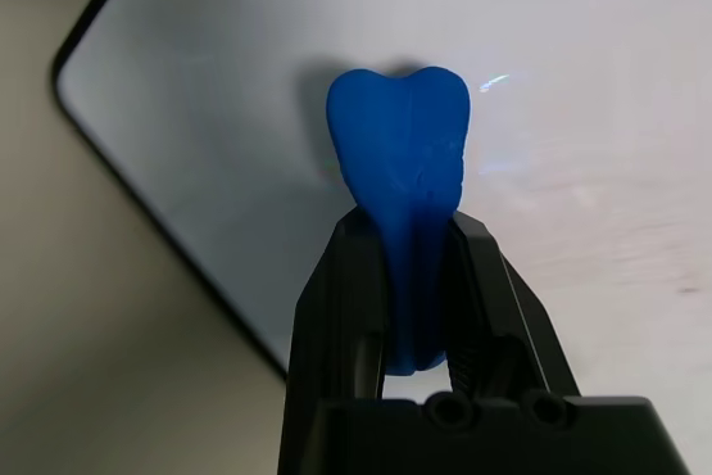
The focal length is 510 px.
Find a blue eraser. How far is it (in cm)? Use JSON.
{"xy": [397, 127], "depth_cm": 11.5}
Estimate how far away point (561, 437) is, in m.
0.063
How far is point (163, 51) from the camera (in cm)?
14.2
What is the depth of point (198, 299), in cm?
15.6
